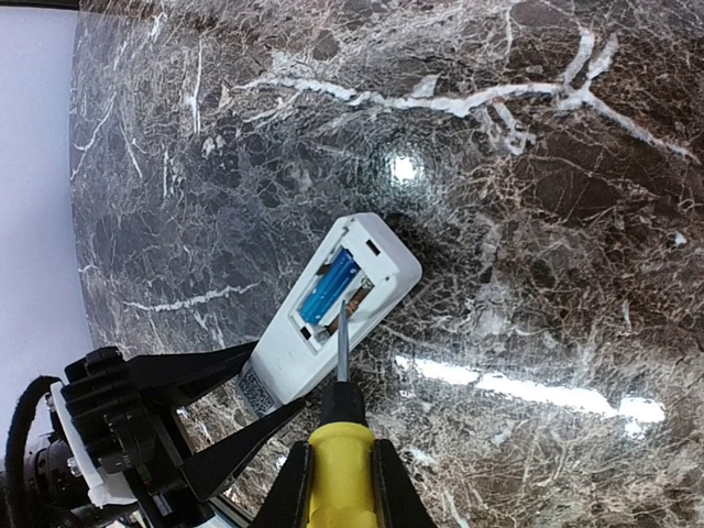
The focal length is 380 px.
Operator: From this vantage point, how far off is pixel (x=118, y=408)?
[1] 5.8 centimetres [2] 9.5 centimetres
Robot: 2
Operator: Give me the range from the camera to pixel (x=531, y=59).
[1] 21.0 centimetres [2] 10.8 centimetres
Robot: 2
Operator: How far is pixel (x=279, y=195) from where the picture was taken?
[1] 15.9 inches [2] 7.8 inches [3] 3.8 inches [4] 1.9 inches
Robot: 2
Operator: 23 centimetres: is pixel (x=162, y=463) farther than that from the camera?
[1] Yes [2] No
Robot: 2
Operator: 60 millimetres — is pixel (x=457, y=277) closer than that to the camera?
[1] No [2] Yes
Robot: 1
